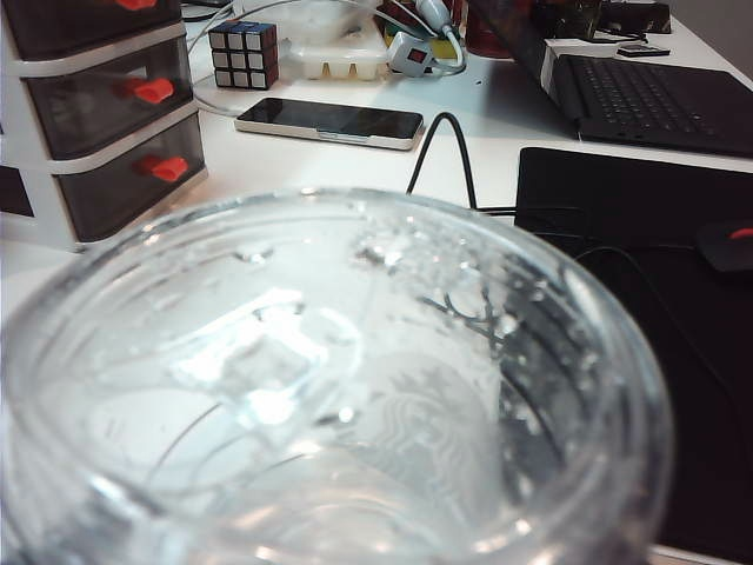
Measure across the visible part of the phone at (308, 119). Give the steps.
Physical span ≈ 16.2 cm
Edge pixels: (245, 112), (418, 132)
Span in the image = √((418 − 245)² + (132 − 112)²) = 174 px
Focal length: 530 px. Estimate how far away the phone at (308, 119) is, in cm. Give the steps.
Distance = focal length × physical span / span in the image = 530 × 16.2 / 174 = 49.3 cm
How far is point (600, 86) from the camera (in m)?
0.600
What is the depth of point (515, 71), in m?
0.703
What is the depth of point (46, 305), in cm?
27.5
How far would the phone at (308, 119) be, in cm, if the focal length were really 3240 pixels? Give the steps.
Distance = focal length × physical span / span in the image = 3240 × 16.2 / 174 = 301.7 cm
